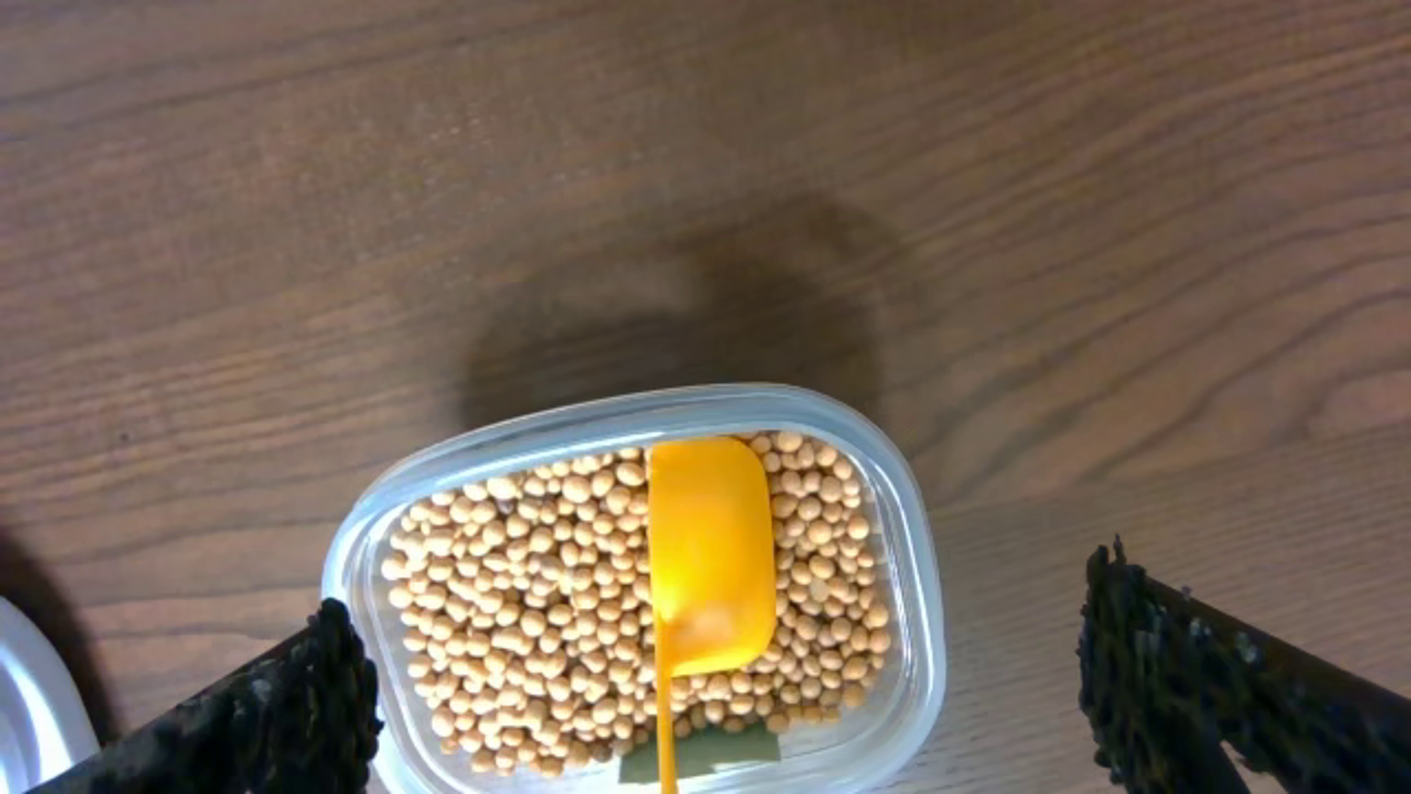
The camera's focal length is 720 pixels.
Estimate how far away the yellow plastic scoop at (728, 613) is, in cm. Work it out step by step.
Real size ~ 3.1 cm
Opposite edges: (656, 617), (775, 612)
Size in pixels = sqrt((775 - 656)**2 + (617 - 612)**2) = 119 px
Depth = focal length * real size / size in pixels = 720 * 3.1 / 119 = 18.8 cm
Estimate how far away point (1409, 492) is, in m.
0.255
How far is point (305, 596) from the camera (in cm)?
27.1
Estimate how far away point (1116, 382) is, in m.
0.249
